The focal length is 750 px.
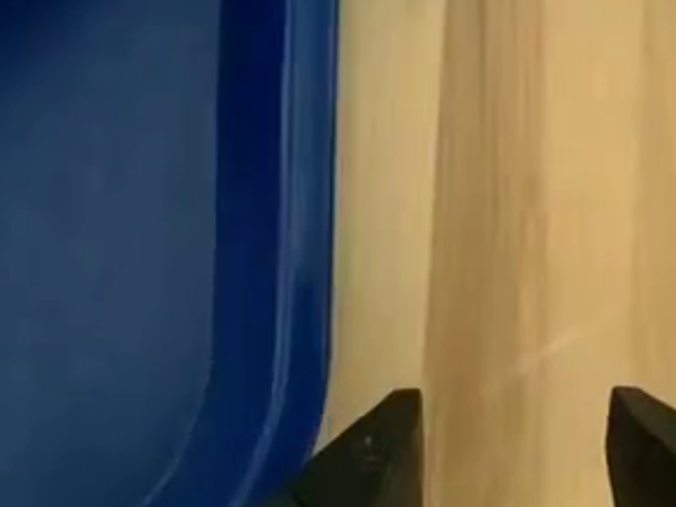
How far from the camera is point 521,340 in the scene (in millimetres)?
164

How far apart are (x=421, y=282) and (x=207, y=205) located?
47 millimetres

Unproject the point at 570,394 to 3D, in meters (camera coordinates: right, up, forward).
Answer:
(0.053, -0.032, 0.164)

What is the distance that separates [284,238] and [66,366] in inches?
1.92

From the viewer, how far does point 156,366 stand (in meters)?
0.15

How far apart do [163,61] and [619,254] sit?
10.8cm

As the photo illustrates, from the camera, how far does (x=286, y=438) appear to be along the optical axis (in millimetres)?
147

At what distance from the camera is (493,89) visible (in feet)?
0.56

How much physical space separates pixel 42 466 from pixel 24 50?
0.08m

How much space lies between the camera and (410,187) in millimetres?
167

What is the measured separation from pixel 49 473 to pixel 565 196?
12.2 centimetres

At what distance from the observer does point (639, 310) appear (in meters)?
0.17

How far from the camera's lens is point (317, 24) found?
160 mm

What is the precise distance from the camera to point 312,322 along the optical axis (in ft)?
0.50

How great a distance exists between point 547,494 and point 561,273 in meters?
0.05

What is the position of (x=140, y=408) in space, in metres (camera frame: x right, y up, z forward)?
(-0.038, -0.031, 0.153)

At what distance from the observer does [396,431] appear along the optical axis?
88 mm

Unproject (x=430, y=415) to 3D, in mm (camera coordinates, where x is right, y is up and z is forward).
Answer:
(20, -35, 161)
